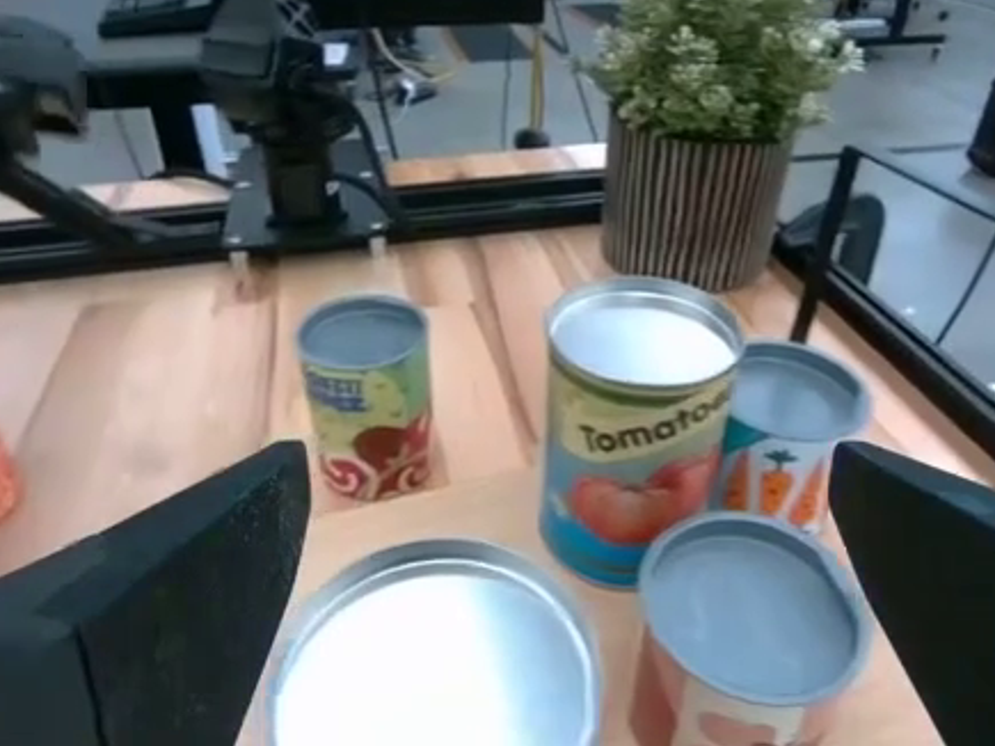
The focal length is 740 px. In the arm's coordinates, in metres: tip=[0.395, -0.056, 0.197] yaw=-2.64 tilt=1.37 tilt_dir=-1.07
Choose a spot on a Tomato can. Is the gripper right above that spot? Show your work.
Tomato can: at (639, 433)
Going straight down, the gripper lands at: (563, 718)
Gap right in the image ≈ 0.030 m
Gap up in the image ≈ 0.103 m
Image right, in the arm's axes = (cos(yaw), sin(yaw)) = (cos(-2.64), sin(-2.64)) = (-0.877, -0.481)
Image up, in the arm's axes = (-sin(yaw), cos(yaw)) = (0.481, -0.877)
Move = gap right × image right + gap up × image up = 0.030 × (-0.877, -0.481) + 0.103 × (0.481, -0.877) = (0.023, -0.105) m
Target = tip + move = (0.395, -0.056) + (0.023, -0.105) = (0.418, -0.161) m
Length of the move = √(0.023² + (-0.105)²) = 0.107 m
Lined up (within 0.02 m)? 0.107 ≥ 0.02, so no
